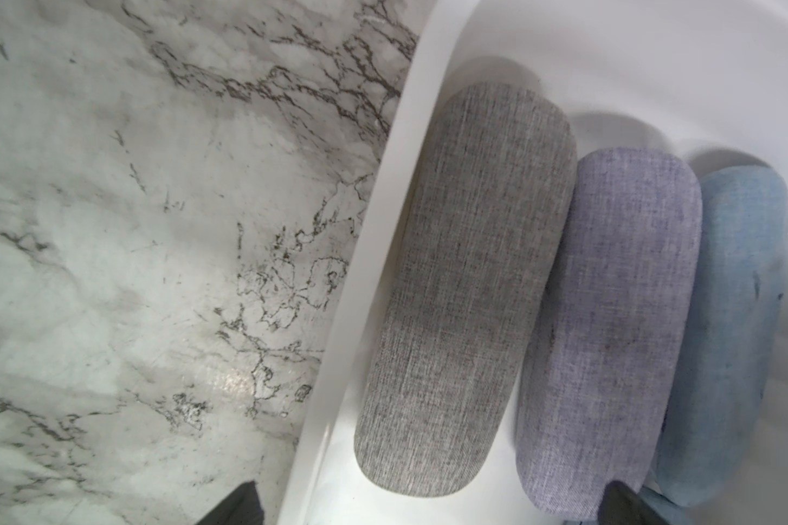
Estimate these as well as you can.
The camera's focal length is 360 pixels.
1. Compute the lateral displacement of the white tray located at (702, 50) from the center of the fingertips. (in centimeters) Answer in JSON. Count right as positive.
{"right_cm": 8.8}
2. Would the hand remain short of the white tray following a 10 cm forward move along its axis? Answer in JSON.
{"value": false}
